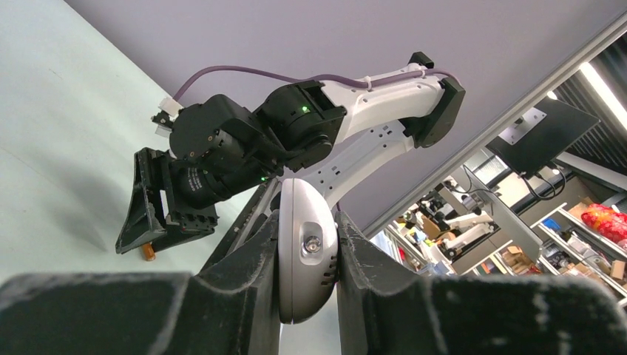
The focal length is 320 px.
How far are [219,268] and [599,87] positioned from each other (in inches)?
156.78

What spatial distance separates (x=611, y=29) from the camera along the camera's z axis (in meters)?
0.697

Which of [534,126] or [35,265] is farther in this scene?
[534,126]

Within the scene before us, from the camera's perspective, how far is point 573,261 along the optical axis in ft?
11.342

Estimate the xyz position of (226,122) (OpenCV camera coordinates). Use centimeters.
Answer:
(-7.8, -4.9, 27.9)

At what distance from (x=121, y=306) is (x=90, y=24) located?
39.09 inches

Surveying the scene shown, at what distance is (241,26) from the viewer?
0.750 metres

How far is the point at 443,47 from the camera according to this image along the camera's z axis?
0.739 meters

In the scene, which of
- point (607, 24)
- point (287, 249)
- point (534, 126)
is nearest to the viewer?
point (287, 249)

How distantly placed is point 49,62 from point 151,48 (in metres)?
0.279

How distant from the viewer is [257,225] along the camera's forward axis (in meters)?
0.636

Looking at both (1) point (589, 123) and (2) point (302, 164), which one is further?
(1) point (589, 123)

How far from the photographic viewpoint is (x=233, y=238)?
1.889ft

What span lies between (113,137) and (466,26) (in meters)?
0.760

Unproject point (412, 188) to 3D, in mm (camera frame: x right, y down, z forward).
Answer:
(265, 30, 875)

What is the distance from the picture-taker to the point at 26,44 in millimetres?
528

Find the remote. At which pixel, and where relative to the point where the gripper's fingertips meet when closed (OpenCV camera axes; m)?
[307,251], offset (-0.001, 0.003, -0.053)

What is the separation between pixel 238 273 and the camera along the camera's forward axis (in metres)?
0.077
